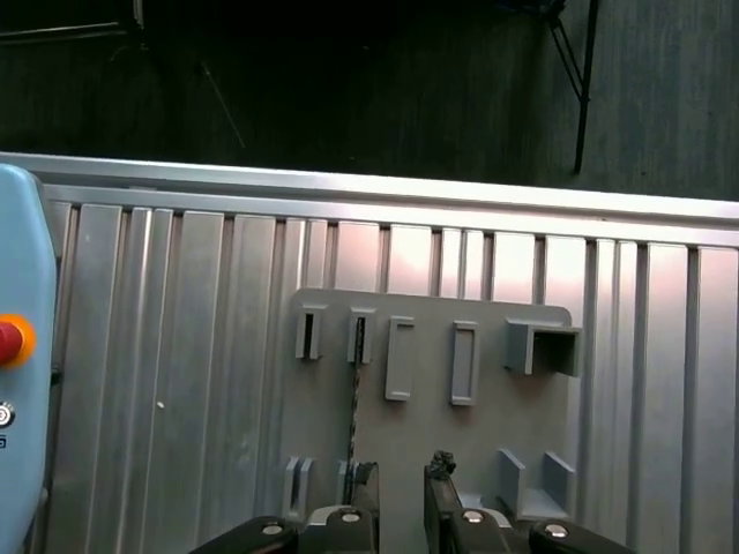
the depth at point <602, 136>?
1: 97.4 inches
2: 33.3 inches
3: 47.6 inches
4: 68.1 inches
3
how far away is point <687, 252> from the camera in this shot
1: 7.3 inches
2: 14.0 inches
2
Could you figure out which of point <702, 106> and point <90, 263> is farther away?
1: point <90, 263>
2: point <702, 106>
2
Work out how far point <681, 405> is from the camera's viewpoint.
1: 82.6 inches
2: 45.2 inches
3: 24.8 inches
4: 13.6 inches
4
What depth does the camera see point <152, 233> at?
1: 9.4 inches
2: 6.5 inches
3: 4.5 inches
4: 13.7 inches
4
